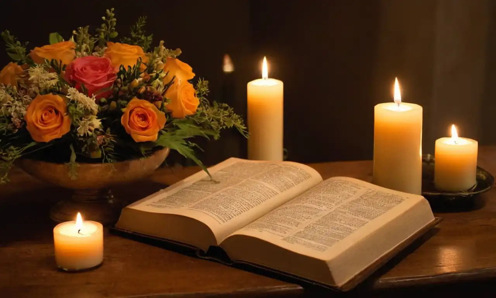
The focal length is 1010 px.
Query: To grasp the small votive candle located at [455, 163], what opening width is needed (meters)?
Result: 0.06 m
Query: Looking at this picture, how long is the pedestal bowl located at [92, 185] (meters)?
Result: 0.18 m
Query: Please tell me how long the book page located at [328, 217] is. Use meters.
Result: 0.24 m
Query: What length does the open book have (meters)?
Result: 0.38 m
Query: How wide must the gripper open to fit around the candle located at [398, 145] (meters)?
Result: 0.07 m
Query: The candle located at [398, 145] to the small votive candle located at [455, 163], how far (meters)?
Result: 0.10 m
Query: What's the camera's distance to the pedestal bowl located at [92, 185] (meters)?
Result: 1.31 m
